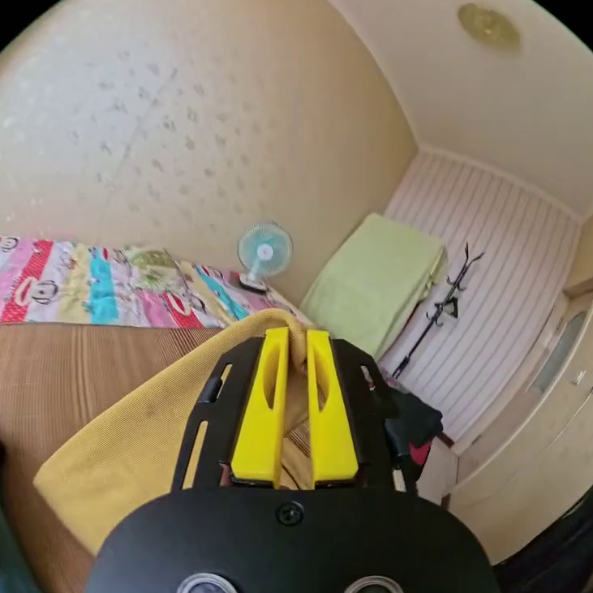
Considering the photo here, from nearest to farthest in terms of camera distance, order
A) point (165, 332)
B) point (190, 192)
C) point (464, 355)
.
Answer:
point (165, 332)
point (190, 192)
point (464, 355)

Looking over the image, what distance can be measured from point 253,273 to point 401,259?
5.182 feet

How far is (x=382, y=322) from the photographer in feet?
7.57

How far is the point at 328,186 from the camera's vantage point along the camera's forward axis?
88.23 inches

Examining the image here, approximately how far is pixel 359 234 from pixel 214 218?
1.71 m

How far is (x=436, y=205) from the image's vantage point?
98.06 inches

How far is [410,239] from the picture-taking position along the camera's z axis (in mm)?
2349

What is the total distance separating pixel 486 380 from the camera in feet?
6.21

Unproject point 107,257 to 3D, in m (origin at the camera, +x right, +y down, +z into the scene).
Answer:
(-1.124, -0.281, 1.104)

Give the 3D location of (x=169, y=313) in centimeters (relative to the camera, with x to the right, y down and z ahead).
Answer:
(-58.6, 6.2, 97.1)

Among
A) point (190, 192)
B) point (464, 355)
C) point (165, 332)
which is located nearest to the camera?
point (165, 332)

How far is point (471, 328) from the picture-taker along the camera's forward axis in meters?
2.09

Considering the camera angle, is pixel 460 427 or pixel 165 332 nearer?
pixel 165 332

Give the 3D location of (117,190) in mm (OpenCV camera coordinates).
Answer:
(-1115, -720, 1122)

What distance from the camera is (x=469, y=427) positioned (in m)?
1.87

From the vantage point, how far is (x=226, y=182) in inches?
63.42

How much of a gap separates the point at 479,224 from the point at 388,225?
1139mm

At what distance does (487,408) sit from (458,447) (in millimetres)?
577

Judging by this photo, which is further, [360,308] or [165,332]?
[360,308]

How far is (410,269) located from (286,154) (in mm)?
1648

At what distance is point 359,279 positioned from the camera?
255.3 centimetres

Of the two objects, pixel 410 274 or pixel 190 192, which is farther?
pixel 410 274

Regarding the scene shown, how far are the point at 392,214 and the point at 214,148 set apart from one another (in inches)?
89.52
